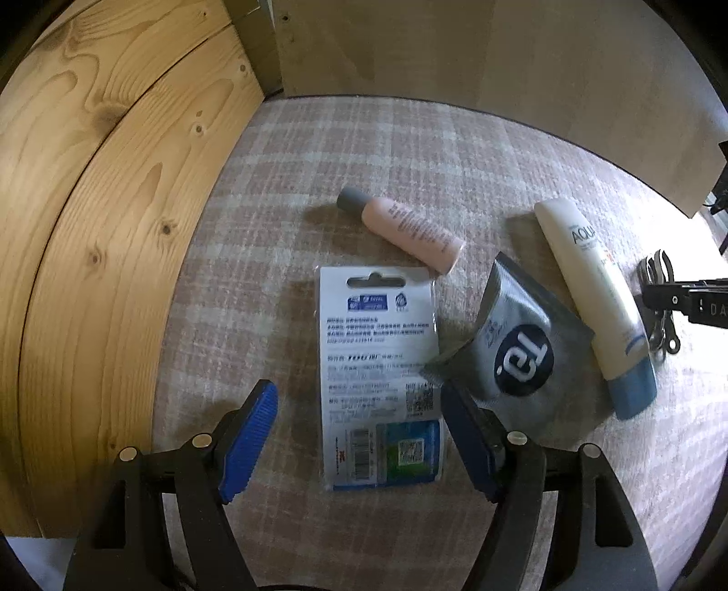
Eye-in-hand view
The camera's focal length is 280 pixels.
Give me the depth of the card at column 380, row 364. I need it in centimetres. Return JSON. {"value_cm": 10.7}
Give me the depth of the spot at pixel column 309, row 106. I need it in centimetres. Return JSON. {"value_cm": 17.0}
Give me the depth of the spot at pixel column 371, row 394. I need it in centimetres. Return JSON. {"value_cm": 10.3}
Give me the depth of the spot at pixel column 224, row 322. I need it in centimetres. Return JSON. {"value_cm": 12.1}
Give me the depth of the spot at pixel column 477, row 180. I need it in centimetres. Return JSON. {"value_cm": 14.1}
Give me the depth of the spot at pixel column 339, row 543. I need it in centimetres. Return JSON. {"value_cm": 9.0}
